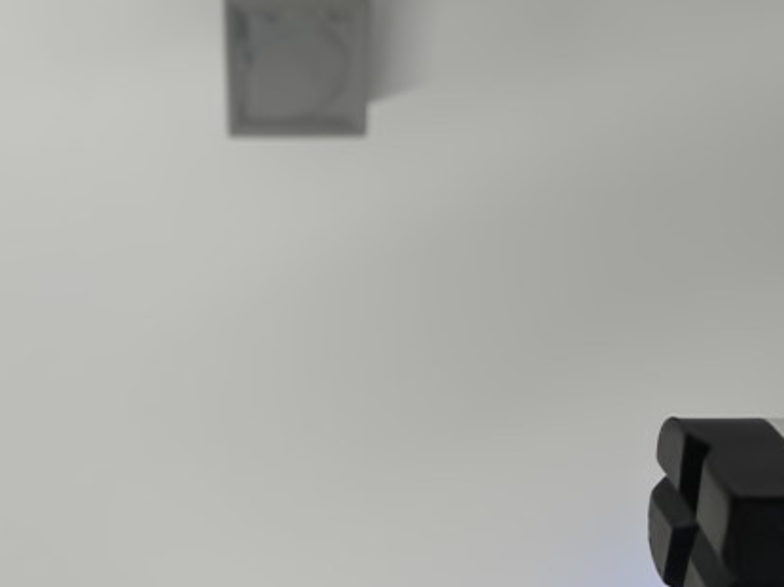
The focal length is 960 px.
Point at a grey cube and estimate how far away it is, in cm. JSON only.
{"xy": [294, 29], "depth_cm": 35.5}
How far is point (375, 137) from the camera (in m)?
0.420
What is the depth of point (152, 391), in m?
0.458
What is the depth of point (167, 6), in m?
0.404
